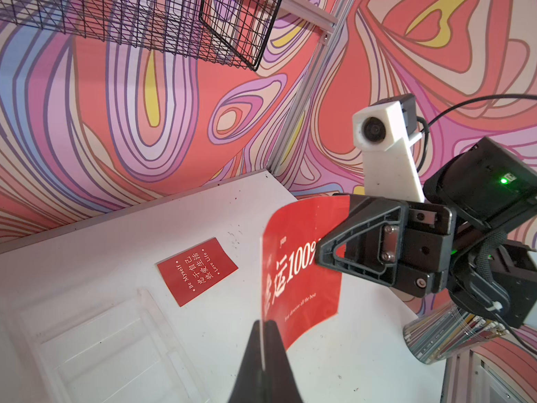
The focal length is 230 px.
grip width for the red postcard at [200, 266] (cm) = 9.3
the red postcard at [200, 266] depth (from camera) (cm) = 49.8
the red postcard at [200, 266] length (cm) = 13.9
